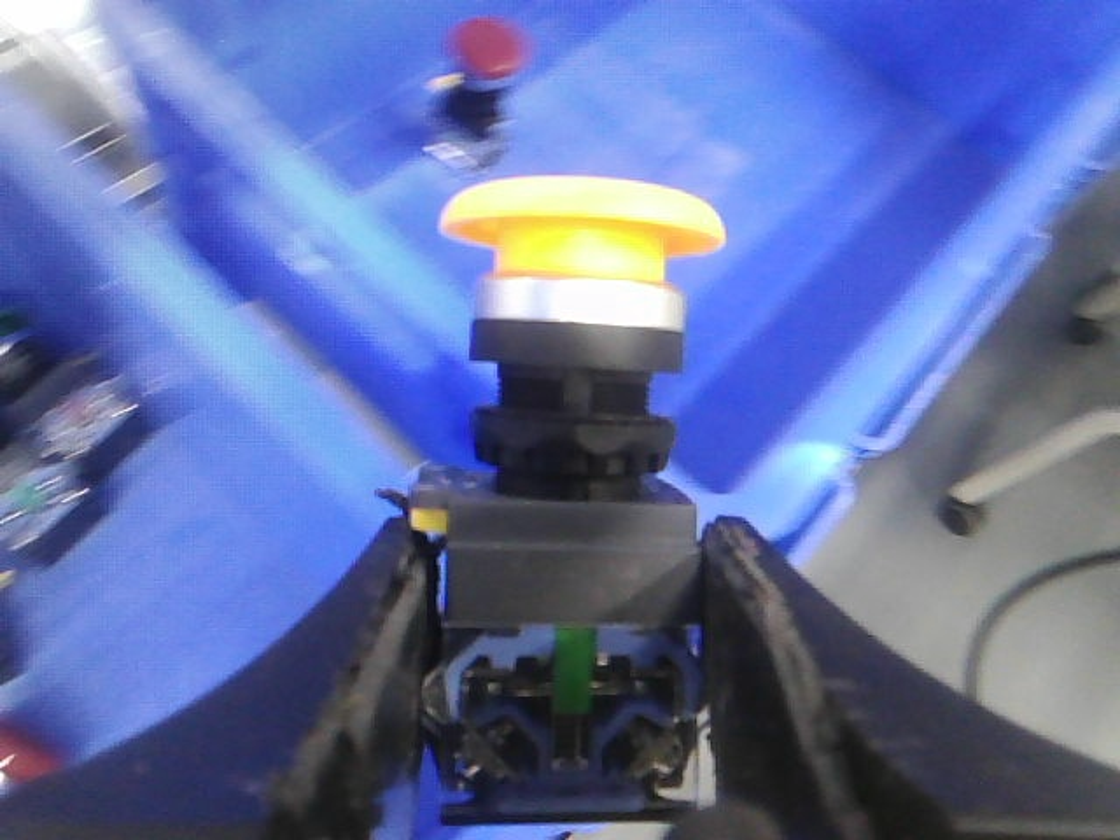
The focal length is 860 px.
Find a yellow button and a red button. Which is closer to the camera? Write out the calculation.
Yellow button: pixel (550, 226), depth ≈ 11.1 cm
Red button: pixel (487, 44), depth ≈ 43.1 cm
Comparison: 11.1 < 43.1
Closer to the camera: yellow button
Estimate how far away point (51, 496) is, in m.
0.345
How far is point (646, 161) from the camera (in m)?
0.517
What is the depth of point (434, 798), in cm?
11.6
